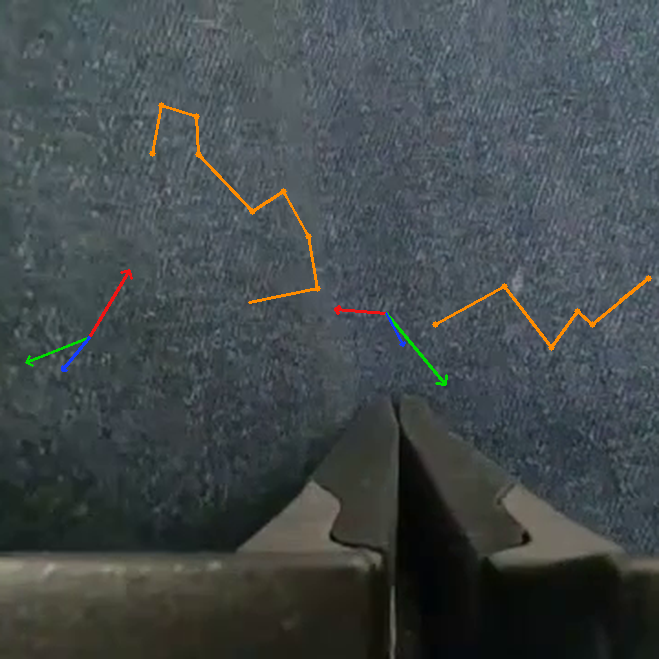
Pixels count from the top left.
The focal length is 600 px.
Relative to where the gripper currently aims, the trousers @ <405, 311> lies 0 centimetres right and 2 centimetres up.
